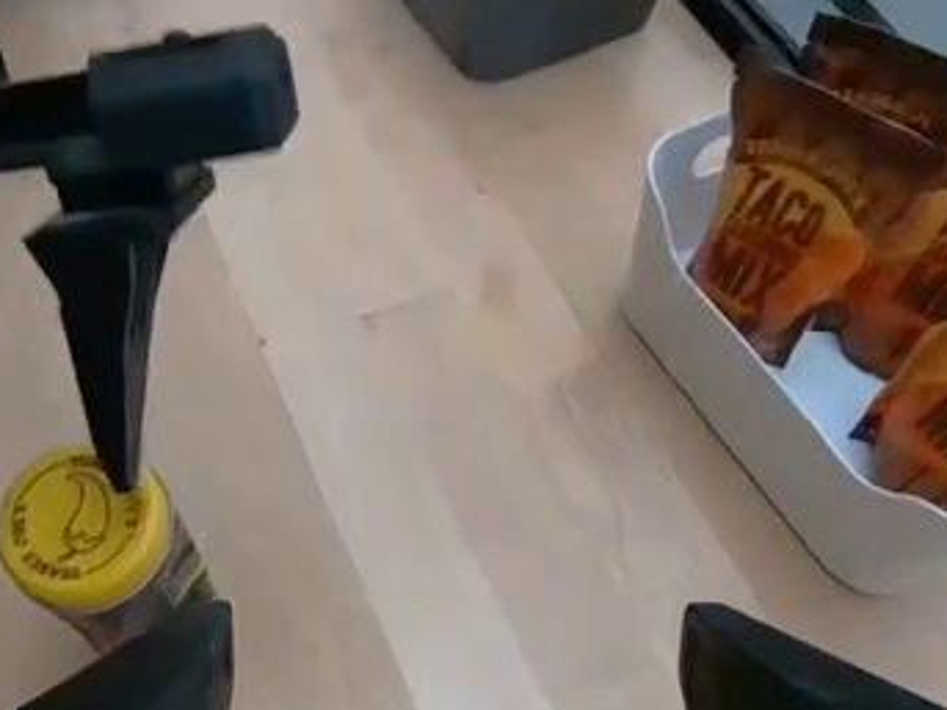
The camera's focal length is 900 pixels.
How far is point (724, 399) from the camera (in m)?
0.363
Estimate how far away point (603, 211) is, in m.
0.440
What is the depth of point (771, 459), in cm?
35.2
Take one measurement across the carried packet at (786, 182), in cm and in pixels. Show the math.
Actual size ≈ 9.0 cm
Edge pixels: (701, 286), (851, 105)
Size in the image = √((851 - 701)² + (286 - 105)²) = 235 px
